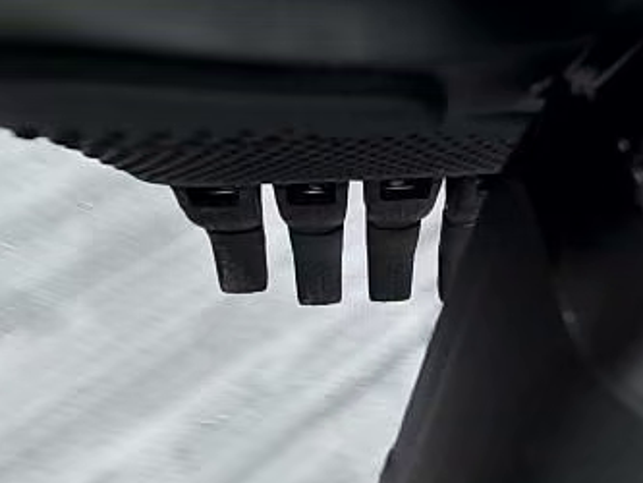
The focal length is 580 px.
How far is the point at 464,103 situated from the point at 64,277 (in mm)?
630

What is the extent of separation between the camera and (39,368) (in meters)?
0.60

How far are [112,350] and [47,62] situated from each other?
23.60 inches

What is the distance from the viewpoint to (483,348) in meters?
0.06

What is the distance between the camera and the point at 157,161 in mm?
91

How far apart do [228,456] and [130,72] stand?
2.018 ft

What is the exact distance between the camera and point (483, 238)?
0.209 ft

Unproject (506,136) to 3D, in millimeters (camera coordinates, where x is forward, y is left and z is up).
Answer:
(76, -24, 14)

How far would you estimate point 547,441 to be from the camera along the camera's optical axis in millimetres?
56

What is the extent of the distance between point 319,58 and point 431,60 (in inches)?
0.47

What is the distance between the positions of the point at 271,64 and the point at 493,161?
3.7 centimetres

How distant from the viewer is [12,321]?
1.971 feet

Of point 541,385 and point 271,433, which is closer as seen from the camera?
point 541,385

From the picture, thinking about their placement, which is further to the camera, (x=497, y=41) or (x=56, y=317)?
(x=56, y=317)

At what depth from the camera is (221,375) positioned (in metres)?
0.65

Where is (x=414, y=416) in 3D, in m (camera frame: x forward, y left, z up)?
(0.077, -0.012, -0.023)

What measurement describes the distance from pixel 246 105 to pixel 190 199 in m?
0.06

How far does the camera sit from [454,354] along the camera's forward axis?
6.7 cm

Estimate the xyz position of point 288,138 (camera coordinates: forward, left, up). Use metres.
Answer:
(0.079, 0.004, 0.014)

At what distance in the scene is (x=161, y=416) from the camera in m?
0.62

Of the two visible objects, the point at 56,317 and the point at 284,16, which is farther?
the point at 56,317
